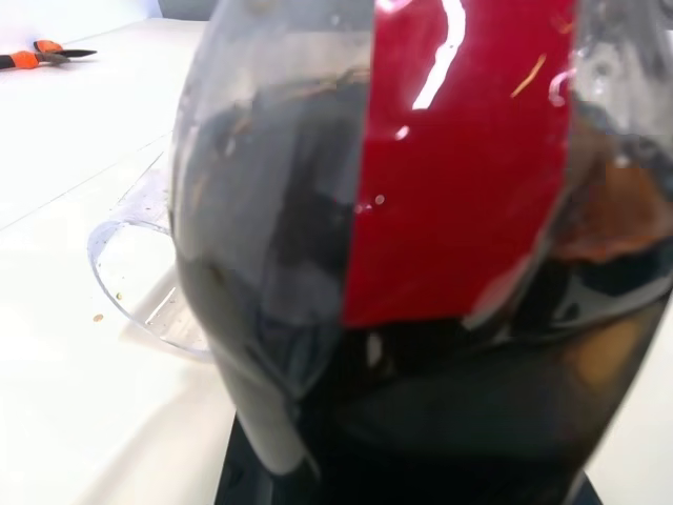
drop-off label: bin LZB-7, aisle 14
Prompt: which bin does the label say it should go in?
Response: it should go in bin LZB-7.

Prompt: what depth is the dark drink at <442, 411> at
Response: approximately 68 millimetres

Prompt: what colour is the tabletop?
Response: the tabletop is white.

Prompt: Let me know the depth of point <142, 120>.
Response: approximately 339 millimetres

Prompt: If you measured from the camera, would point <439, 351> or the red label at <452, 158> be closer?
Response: point <439, 351>

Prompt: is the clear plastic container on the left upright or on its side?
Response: lying on its side

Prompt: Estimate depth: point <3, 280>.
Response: approximately 187 millimetres

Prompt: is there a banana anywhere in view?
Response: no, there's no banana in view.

